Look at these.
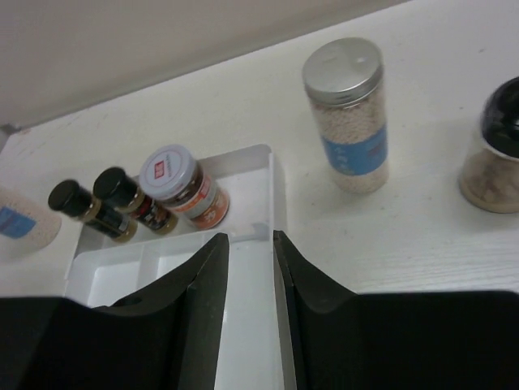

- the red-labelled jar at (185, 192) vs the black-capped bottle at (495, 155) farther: The red-labelled jar
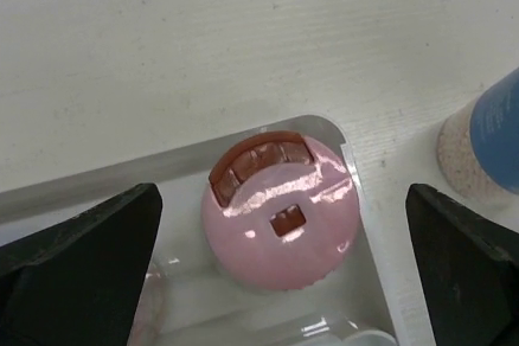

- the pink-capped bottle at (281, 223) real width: 5 centimetres
